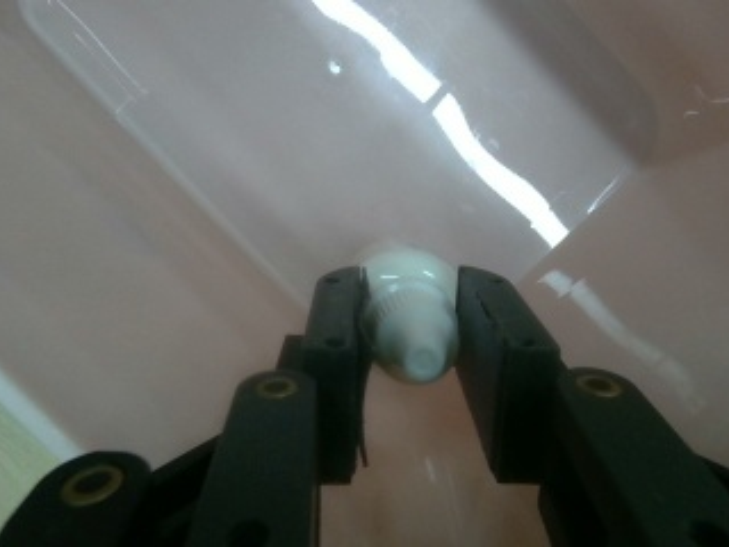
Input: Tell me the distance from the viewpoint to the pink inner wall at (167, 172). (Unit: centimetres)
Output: Roughly 18.0 cm
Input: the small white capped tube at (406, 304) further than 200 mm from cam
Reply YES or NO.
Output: NO
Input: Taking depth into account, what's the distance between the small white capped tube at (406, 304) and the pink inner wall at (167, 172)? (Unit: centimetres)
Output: Roughly 12.4 cm
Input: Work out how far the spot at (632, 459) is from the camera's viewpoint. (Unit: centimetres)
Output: Roughly 5.4 cm
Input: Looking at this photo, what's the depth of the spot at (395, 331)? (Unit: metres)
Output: Roughly 0.092 m
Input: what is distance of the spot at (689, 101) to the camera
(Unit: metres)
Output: Roughly 0.160 m
